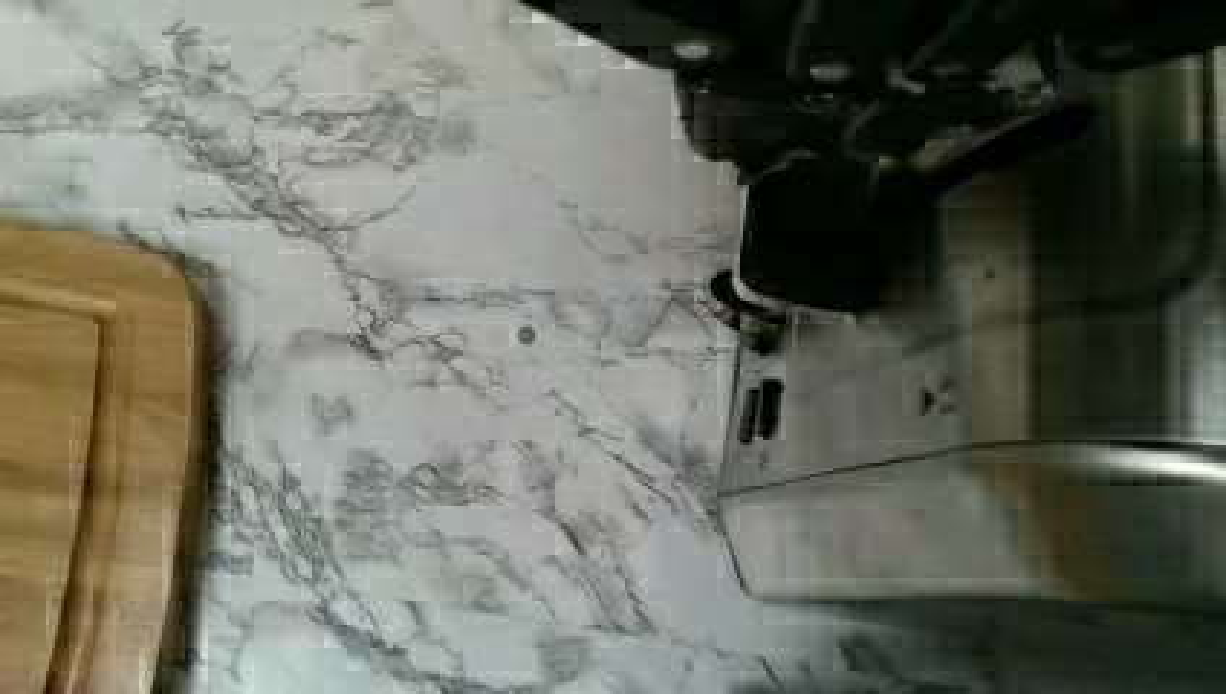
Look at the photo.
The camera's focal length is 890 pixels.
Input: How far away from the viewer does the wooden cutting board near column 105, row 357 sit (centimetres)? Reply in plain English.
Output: Roughly 25.0 cm.
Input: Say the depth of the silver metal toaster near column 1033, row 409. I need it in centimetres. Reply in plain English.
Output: Somewhere near 14.0 cm.
